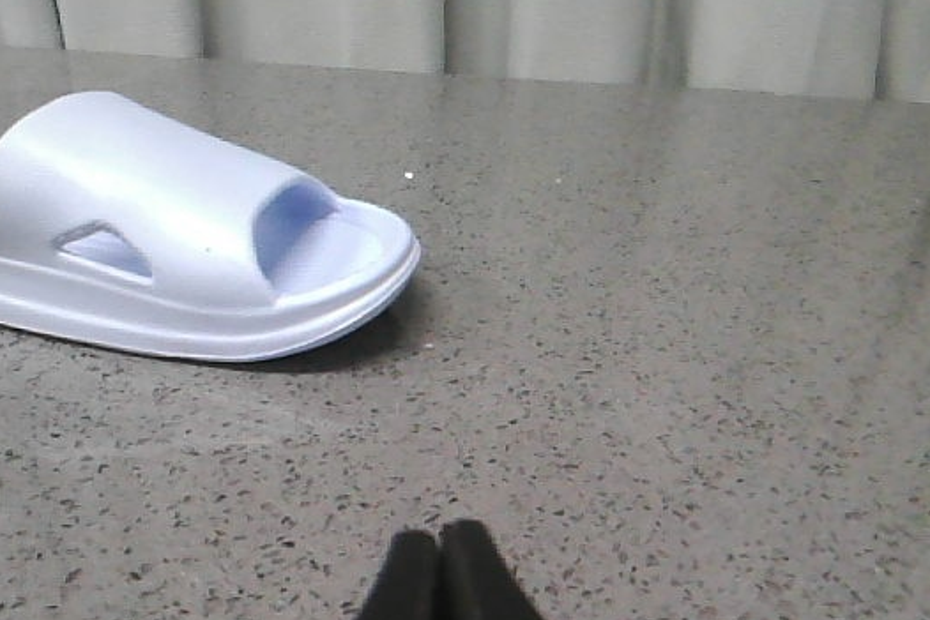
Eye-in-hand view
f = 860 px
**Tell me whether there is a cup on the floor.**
No, there isn't.

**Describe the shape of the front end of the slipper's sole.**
Rounded

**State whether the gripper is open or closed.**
The gripper looks closed, with its two dark fingertips together.

**Is the slipper at (154,232) left or right of the robot hand?**
left

**If the end effector travels 67 mm straight along where it's pointed, does it stop short of the slipper at (154,232)? Reply YES or NO.**
YES

